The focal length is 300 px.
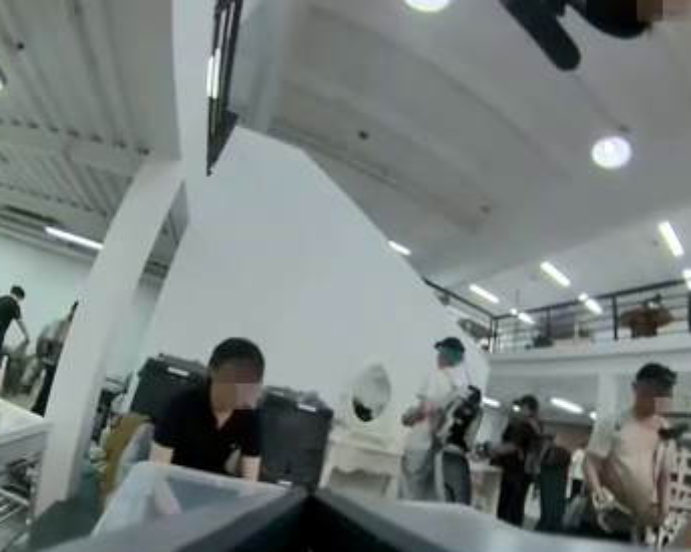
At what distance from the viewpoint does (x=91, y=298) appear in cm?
140.8

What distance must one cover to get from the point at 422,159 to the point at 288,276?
4723 millimetres

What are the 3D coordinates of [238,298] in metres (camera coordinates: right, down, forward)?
(-0.978, 0.182, 2.649)

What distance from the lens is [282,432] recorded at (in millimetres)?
1805

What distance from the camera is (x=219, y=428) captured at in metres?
0.963

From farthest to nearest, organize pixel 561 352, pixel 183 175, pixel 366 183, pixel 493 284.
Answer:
pixel 493 284
pixel 366 183
pixel 561 352
pixel 183 175

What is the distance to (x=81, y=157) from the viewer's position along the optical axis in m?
1.978

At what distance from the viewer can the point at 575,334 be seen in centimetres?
491.9

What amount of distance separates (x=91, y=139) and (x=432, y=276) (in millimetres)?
8737

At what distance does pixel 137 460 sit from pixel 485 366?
164.65 inches

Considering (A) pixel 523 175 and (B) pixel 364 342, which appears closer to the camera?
(B) pixel 364 342

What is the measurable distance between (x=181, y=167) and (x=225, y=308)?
1.242m

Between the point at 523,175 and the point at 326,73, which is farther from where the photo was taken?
the point at 523,175

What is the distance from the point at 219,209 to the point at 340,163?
15.049 feet

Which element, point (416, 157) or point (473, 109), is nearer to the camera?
point (473, 109)

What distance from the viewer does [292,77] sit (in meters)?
5.176

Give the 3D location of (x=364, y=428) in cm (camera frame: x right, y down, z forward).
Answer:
(22.5, 152.5, 279.8)

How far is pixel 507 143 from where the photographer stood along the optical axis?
548.7 centimetres

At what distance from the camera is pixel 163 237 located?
3574 millimetres

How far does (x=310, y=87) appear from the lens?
17.525ft

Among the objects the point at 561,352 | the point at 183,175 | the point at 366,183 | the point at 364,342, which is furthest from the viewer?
the point at 366,183

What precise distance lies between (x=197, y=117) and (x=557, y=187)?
22.006 ft

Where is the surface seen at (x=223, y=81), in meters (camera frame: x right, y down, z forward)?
(-1.112, -1.965, 2.673)
